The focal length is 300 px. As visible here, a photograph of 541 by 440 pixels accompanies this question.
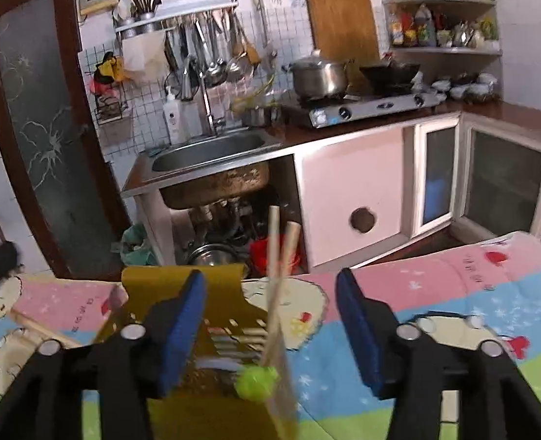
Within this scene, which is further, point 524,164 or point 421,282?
point 524,164

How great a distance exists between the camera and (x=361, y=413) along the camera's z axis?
233 millimetres

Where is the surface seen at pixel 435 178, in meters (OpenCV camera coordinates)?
(0.826, -0.195, 1.330)

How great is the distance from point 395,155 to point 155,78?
117.0 centimetres

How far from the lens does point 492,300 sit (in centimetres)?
28.9

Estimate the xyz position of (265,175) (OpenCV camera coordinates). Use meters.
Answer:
(-0.019, -0.172, 1.147)

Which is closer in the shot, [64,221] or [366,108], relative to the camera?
[366,108]

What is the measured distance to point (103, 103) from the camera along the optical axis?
1.10 meters

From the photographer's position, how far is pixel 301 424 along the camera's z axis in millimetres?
238

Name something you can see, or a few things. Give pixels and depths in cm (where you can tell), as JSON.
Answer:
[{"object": "pot", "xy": [321, 80], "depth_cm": 113.3}, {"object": "cartoon-print mat", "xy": [487, 315], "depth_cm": 27.6}, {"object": "dark door", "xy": [39, 108], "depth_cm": 113.8}, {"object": "green-tipped utensil", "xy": [255, 381], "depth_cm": 13.8}, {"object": "steel sink", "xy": [213, 152]}]

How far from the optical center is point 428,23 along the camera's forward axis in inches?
52.28

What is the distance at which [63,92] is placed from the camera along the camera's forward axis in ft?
3.78

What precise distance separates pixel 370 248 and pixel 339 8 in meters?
1.33

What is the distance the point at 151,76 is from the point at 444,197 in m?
1.58

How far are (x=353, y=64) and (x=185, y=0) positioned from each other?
917 millimetres

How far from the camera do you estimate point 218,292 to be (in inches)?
8.30

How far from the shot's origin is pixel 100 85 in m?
1.10

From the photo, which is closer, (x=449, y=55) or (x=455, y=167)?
(x=455, y=167)
